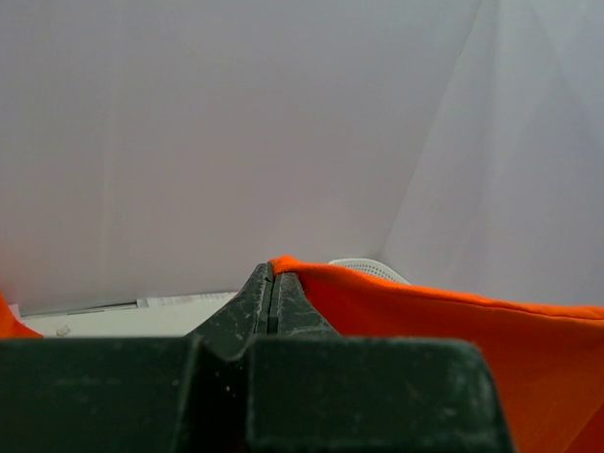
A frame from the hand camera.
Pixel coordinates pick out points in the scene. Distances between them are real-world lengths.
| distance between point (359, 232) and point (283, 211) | 28.6 centimeters. |
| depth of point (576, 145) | 80.1 centimeters. |
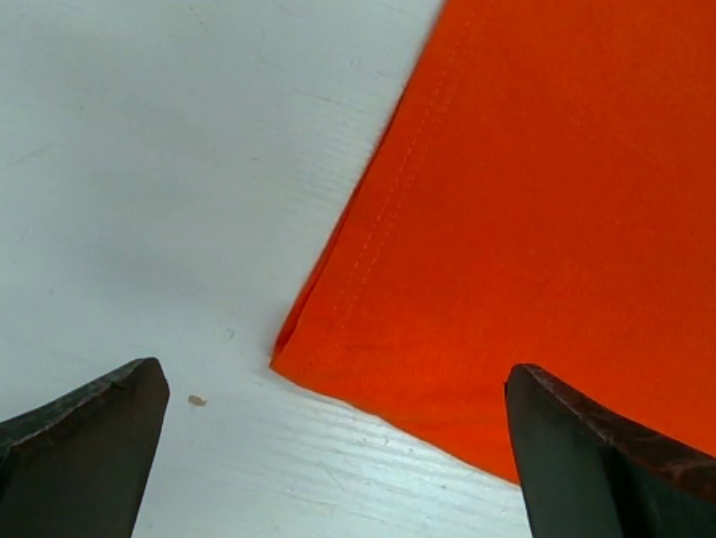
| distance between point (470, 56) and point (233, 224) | 11.0 centimeters. |
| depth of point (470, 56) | 24.1 centimeters. |
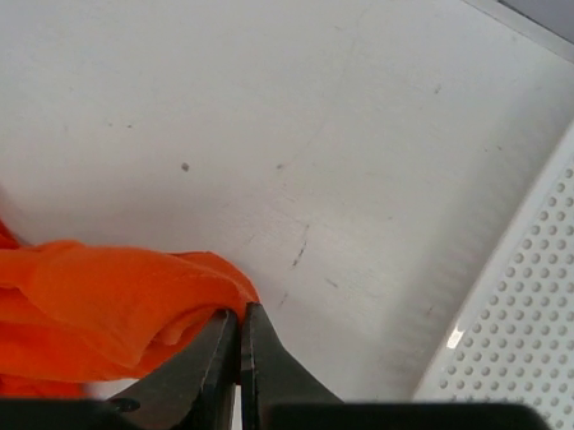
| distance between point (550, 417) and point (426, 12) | 31.4 centimeters. |
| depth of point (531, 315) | 36.6 centimeters. |
